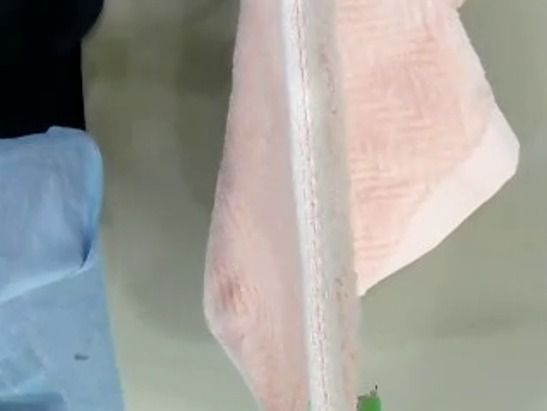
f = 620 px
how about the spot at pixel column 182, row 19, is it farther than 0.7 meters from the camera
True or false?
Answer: false
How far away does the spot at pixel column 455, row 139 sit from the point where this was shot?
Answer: roughly 41.7 centimeters
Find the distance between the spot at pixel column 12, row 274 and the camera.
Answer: roughly 42.1 centimeters
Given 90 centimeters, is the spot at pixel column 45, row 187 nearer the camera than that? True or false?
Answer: true
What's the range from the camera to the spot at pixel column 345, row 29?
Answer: roughly 39.2 centimeters
